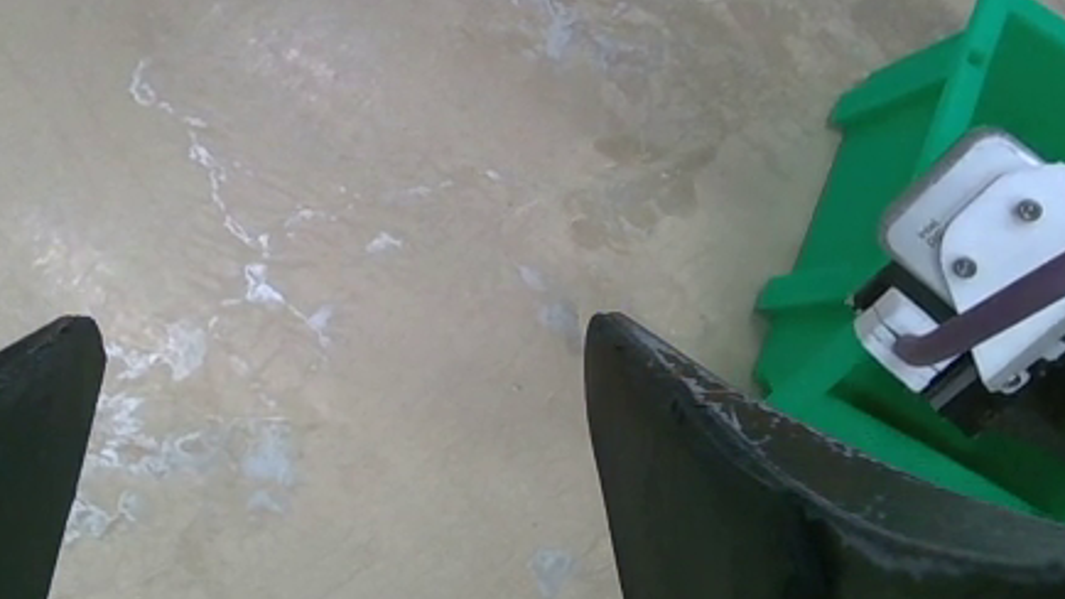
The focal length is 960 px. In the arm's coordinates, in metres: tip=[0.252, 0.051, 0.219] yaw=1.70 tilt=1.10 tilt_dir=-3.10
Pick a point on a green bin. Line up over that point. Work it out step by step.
Green bin: at (1022, 69)
Going straight down, the gripper lands at: (266, 387)
Gap right in the picture ≈ 0.279 m
Gap up in the picture ≈ 0.118 m
Picture right, in the arm's axes = (cos(yaw), sin(yaw)) = (cos(1.70), sin(1.70)) = (-0.129, 0.992)
Picture up, in the arm's axes = (-sin(yaw), cos(yaw)) = (-0.992, -0.129)
Move = gap right × picture right + gap up × picture up = 0.279 × (-0.129, 0.992) + 0.118 × (-0.992, -0.129) = (-0.153, 0.262) m
Target = tip + move = (0.252, 0.051) + (-0.153, 0.262) = (0.099, 0.313) m
Distance to move = √((-0.153)² + 0.262²) = 0.303 m
Lined up already (within 0.02 m)? 0.303 ≥ 0.02, so no
